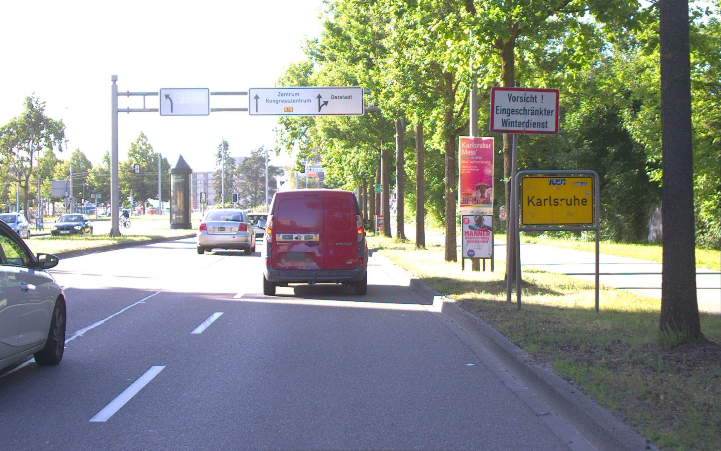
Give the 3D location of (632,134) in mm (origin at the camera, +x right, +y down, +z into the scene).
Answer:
(11290, -3521, 52999)

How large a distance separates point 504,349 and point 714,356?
7.28ft

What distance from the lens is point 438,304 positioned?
64.4ft

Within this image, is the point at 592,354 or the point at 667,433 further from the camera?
the point at 592,354

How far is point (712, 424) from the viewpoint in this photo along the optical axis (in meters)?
7.85

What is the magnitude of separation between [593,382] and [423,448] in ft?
6.75

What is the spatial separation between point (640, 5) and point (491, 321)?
6.57m

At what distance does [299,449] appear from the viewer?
792 centimetres

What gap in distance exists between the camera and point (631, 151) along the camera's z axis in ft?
172

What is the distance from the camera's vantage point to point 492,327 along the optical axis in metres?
14.2

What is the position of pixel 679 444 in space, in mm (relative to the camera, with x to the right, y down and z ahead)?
(1789, 1233, 7157)

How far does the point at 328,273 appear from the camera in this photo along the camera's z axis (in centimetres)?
2045

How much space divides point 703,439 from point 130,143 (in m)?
50.1

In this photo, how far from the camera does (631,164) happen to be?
2041 inches

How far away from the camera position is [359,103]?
183 feet

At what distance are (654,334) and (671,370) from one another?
3383 millimetres

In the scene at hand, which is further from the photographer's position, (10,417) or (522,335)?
(522,335)

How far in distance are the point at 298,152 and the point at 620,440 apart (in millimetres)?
72509

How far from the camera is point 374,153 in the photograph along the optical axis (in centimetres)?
7229

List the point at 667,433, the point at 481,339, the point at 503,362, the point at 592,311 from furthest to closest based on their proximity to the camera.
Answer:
the point at 592,311 → the point at 481,339 → the point at 503,362 → the point at 667,433

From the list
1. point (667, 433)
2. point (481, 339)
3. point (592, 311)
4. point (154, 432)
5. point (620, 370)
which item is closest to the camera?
point (667, 433)

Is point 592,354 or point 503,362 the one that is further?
point 503,362

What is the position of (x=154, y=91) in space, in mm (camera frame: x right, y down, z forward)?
(-8839, -5592, 55842)
